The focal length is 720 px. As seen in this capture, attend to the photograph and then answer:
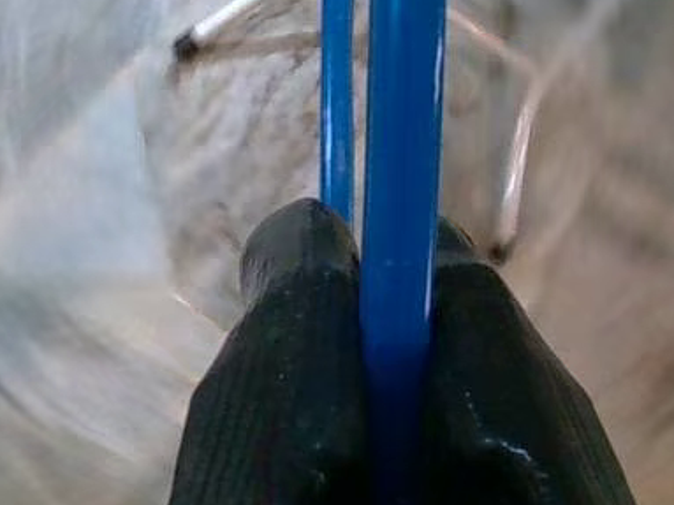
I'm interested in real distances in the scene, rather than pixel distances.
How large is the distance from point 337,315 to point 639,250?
106.4 centimetres

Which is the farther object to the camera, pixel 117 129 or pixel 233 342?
pixel 117 129

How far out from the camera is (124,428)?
2.388 ft

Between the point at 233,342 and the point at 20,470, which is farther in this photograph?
the point at 20,470

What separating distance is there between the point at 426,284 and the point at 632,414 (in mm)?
958

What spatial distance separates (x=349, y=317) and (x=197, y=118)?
82.9 centimetres

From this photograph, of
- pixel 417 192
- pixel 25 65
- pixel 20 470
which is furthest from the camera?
pixel 25 65

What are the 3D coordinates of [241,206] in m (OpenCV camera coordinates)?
(-0.114, -0.055, 0.843)

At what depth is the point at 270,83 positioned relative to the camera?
91.3 centimetres

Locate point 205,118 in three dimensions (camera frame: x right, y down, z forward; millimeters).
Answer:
(-163, -164, 864)

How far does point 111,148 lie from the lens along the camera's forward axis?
0.811m

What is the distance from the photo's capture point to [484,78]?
105.3cm

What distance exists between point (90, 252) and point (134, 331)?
100 mm

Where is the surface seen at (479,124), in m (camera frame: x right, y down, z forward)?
(0.201, -0.183, 1.014)

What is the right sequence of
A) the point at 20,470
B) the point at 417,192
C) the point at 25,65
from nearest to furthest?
the point at 417,192
the point at 20,470
the point at 25,65

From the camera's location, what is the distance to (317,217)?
0.289ft

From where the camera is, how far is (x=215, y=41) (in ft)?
2.969

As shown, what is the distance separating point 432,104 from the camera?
2.47 inches

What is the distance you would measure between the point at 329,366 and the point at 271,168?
82.4 centimetres

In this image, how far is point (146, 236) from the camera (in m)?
0.794

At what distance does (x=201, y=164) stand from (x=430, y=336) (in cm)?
80.3

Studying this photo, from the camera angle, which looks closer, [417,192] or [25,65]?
[417,192]

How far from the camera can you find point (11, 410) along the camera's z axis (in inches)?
27.38
